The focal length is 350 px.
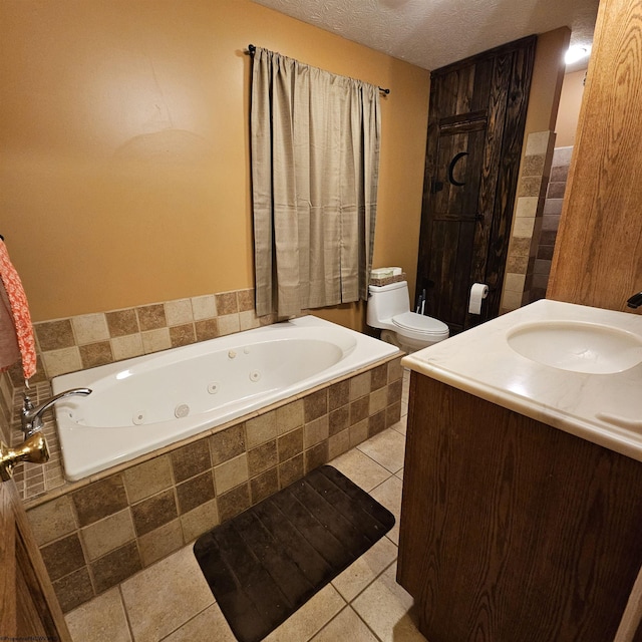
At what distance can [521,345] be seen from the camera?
113cm

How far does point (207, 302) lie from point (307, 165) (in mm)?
1072

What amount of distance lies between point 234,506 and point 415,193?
9.08ft

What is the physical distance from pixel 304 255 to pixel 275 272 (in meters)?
0.24

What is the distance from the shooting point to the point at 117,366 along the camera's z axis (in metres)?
1.84

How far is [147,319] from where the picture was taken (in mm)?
1943

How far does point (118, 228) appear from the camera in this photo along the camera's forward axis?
69.7 inches

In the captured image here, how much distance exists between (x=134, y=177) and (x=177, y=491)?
1496 millimetres

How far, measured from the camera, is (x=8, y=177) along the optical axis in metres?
1.48

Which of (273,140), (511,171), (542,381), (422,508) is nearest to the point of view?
(542,381)

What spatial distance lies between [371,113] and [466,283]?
1.53 meters

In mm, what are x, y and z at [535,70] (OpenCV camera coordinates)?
(1438, -1680, 2338)

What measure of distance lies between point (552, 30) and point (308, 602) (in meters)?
3.39

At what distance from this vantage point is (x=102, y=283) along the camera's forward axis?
179 centimetres

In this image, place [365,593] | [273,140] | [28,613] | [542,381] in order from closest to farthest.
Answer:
[28,613]
[542,381]
[365,593]
[273,140]

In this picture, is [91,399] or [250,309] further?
[250,309]

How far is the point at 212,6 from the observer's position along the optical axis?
1785mm

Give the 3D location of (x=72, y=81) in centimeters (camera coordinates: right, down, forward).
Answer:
(-110, -106, 154)

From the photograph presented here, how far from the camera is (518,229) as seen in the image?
2578mm

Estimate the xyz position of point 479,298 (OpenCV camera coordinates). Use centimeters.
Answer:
(122, -17, 267)

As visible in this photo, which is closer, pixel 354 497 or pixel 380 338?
pixel 354 497

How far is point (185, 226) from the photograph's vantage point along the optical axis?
6.44ft

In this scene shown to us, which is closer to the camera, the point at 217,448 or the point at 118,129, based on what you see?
the point at 217,448
